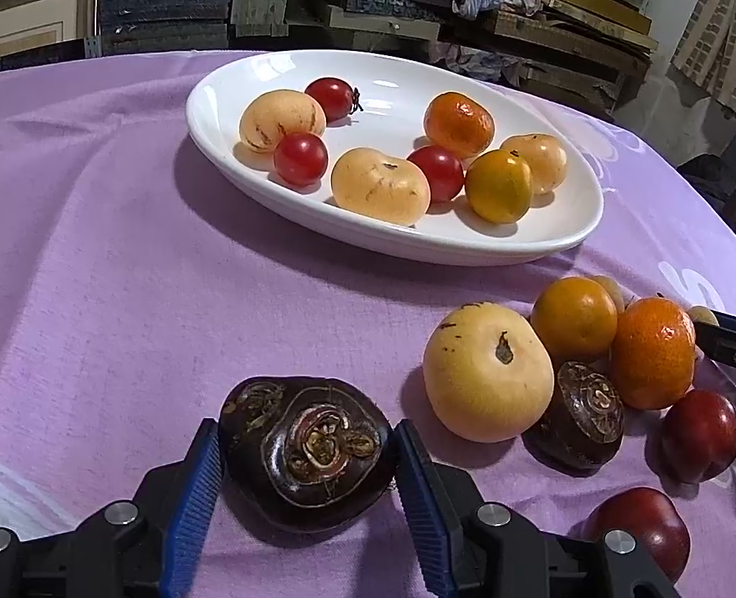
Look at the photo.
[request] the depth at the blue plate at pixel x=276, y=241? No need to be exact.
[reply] No blue plate visible
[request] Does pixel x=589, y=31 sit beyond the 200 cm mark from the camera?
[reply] No
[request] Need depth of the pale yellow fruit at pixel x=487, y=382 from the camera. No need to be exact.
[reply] 13 cm
